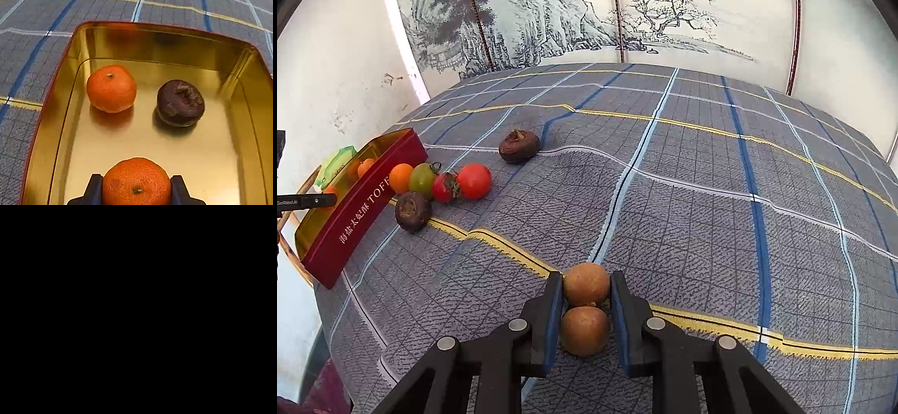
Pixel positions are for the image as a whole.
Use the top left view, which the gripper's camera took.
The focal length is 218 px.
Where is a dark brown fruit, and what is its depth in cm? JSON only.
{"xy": [180, 103], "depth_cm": 17.1}
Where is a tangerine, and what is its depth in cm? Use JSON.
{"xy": [136, 191], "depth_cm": 10.3}
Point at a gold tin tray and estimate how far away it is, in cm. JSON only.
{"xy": [209, 153], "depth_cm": 17.8}
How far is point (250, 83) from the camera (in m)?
0.196
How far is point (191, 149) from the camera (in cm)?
17.8
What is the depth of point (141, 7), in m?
0.291
